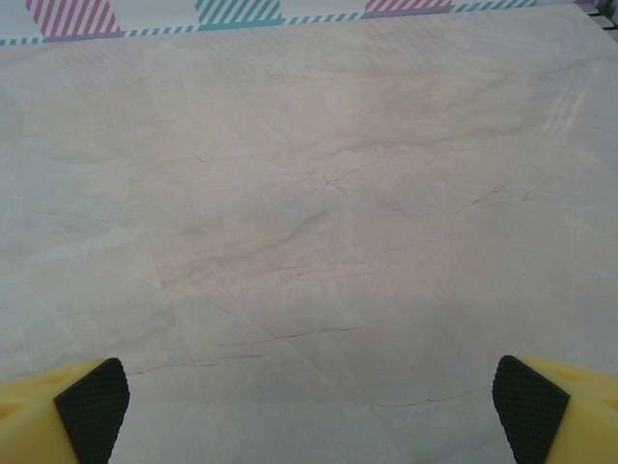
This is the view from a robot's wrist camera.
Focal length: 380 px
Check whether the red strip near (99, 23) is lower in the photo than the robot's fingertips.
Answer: No
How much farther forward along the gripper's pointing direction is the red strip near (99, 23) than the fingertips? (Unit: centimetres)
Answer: 37.1 cm
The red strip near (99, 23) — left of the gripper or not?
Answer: Yes
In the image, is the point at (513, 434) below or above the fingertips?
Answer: Below
